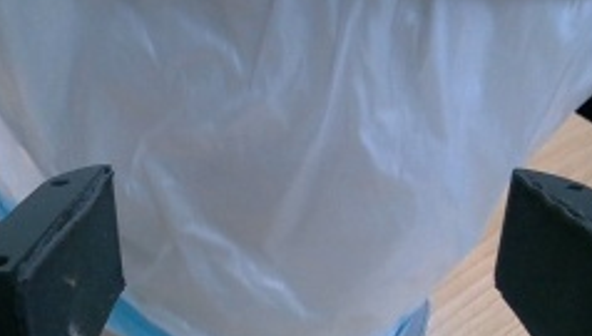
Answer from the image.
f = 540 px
Input: how far is it the white bag seen at (272, 145) to the point at (456, 103)
A: 2.6 cm
B: 0.7 cm
C: 1.4 cm
D: 4.9 cm
Output: D: 4.9 cm
Input: how far is it the point at (284, 150) to the point at (496, 140)
A: 3.4 cm
B: 6.0 cm
Output: B: 6.0 cm
Input: how far is it the point at (570, 33) to the point at (369, 3)
A: 2.6 cm
B: 5.6 cm
Output: B: 5.6 cm
